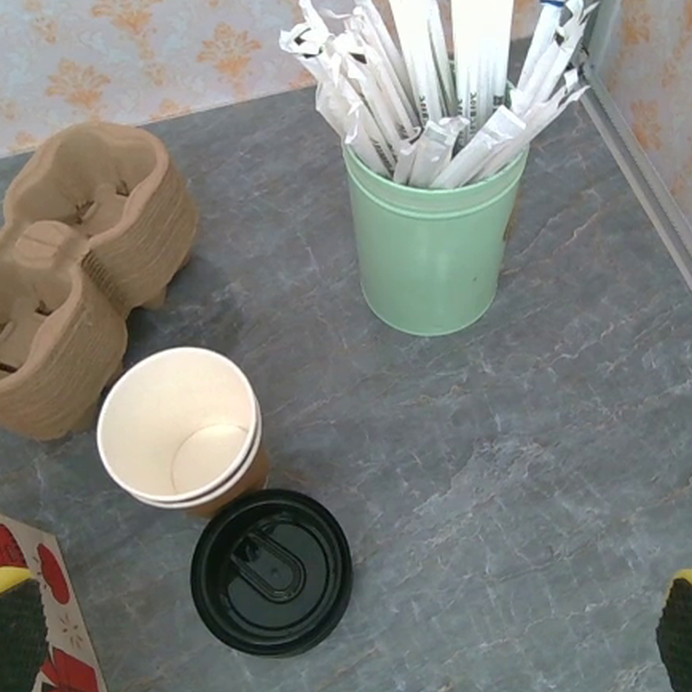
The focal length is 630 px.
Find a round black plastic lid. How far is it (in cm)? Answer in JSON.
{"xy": [271, 571], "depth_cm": 36.1}
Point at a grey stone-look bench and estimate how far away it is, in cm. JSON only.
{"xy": [550, 466], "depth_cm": 41.6}
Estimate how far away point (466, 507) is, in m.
0.409
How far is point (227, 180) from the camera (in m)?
0.555
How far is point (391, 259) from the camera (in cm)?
39.8
